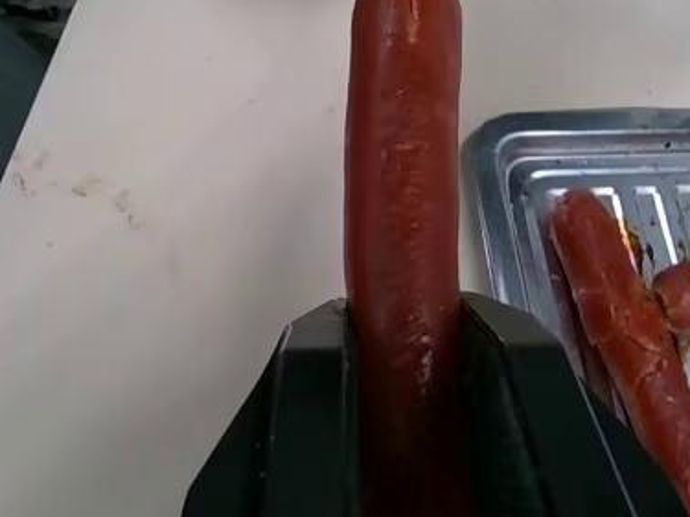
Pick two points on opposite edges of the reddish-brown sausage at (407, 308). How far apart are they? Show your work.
Physical size ~ 1.4 cm
Endpoints: (349, 311), (458, 307)
Apparent size = sqrt((458 - 349)**2 + (311 - 307)**2) = 109 px
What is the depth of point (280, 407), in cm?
6.9
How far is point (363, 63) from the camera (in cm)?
9.8
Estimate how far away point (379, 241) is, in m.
0.09
